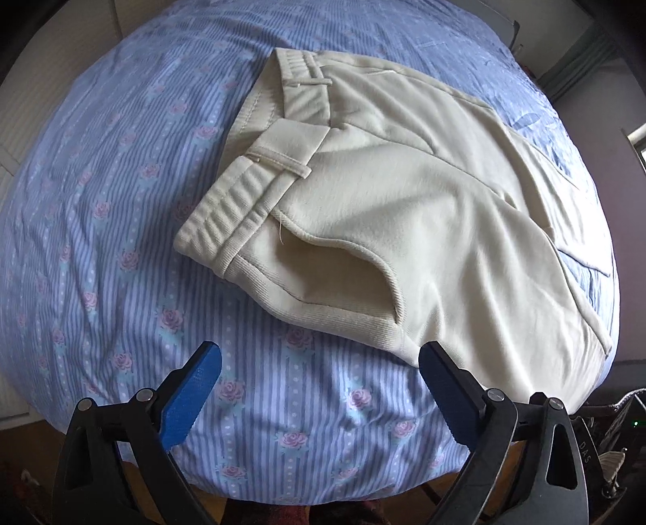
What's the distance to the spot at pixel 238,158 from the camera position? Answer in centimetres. It's roughly 15.7 centimetres from the lens.
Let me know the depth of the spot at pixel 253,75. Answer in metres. 0.222 metres.
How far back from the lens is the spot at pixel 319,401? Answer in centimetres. It's roughly 17.2 centimetres from the lens.
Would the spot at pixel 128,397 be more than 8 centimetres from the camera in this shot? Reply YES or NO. YES
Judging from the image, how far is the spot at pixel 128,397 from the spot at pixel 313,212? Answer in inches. It's about 8.6 inches.
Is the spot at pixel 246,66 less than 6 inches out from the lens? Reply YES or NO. NO
